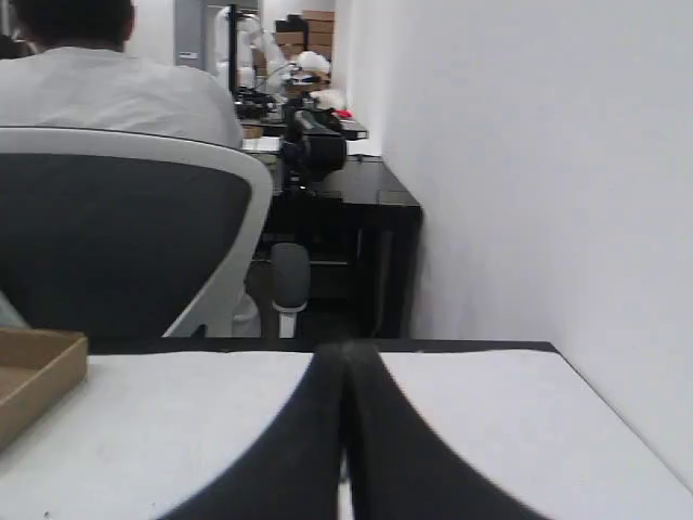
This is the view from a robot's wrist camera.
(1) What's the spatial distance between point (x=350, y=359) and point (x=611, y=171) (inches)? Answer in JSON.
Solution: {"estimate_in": 16.0}
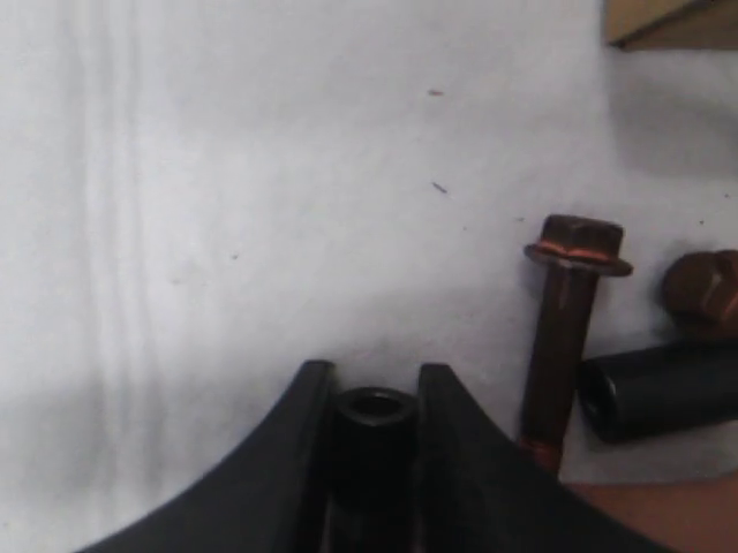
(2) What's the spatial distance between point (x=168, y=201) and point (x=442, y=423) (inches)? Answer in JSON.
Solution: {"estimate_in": 2.6}
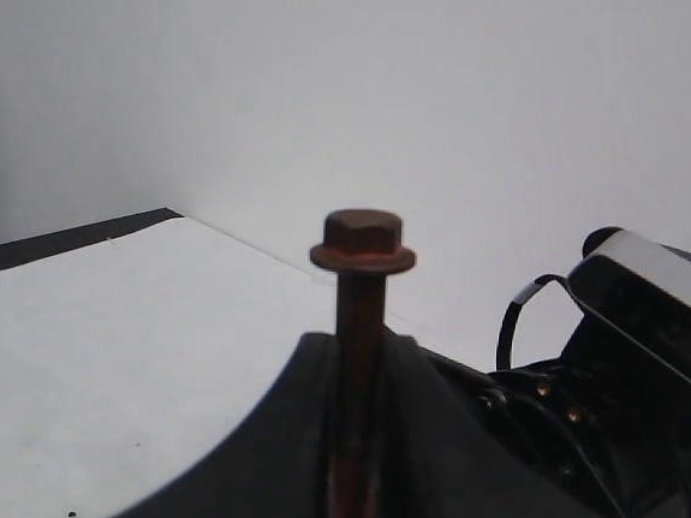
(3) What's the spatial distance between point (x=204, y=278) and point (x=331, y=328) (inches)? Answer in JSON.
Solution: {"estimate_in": 6.0}
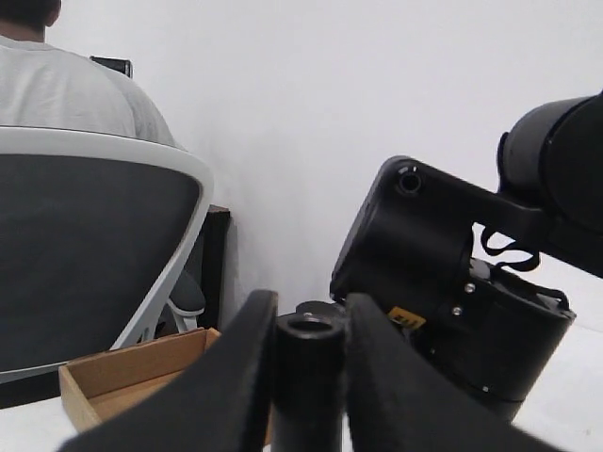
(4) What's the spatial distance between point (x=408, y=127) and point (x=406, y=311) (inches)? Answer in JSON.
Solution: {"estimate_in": 28.1}
